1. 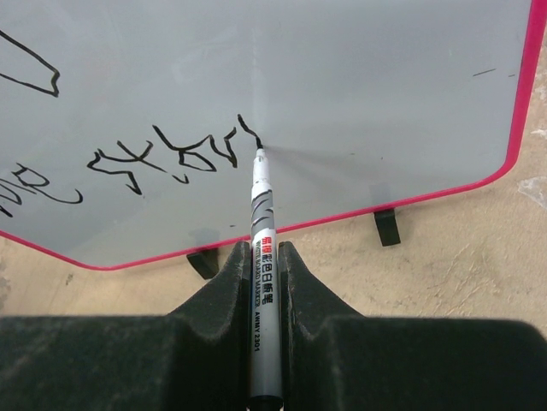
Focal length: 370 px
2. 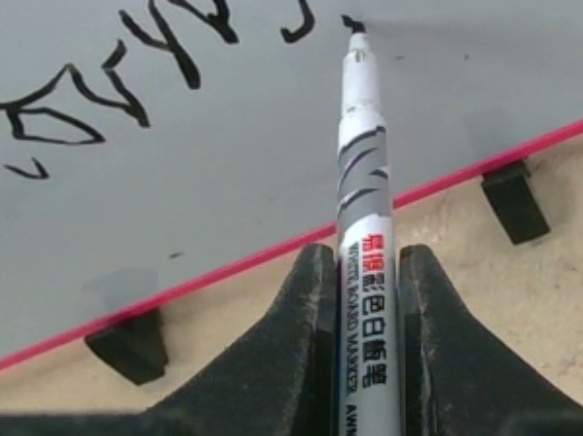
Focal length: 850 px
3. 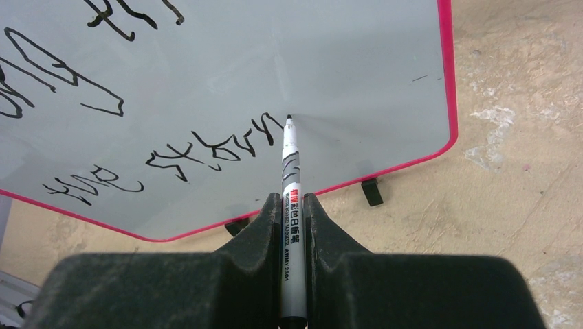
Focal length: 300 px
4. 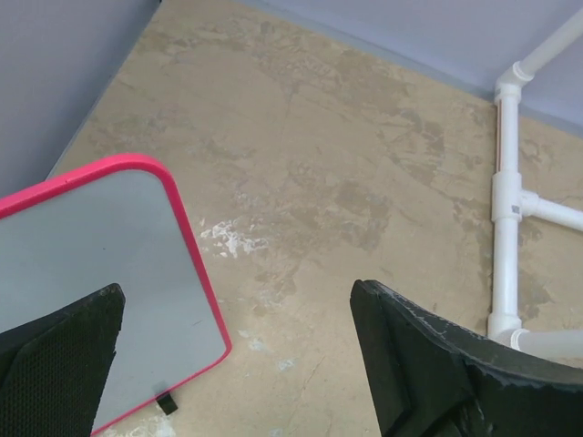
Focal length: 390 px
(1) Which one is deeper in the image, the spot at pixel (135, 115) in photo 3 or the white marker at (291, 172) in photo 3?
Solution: spot at pixel (135, 115) in photo 3
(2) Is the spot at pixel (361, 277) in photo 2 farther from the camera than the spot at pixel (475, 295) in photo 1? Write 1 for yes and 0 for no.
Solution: 0
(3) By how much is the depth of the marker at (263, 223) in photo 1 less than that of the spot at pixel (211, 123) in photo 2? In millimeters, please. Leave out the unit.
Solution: 67
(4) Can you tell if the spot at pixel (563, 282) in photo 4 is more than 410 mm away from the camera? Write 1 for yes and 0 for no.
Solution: 1
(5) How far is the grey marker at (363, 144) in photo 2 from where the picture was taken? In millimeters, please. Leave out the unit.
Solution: 162
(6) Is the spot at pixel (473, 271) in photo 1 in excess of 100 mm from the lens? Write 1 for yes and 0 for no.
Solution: 1
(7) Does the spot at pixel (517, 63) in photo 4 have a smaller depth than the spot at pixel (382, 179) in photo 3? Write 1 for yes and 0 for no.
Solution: 0
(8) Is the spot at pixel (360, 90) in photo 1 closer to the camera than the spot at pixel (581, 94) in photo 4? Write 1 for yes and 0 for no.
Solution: 1
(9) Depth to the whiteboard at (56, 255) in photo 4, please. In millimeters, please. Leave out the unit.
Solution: 178
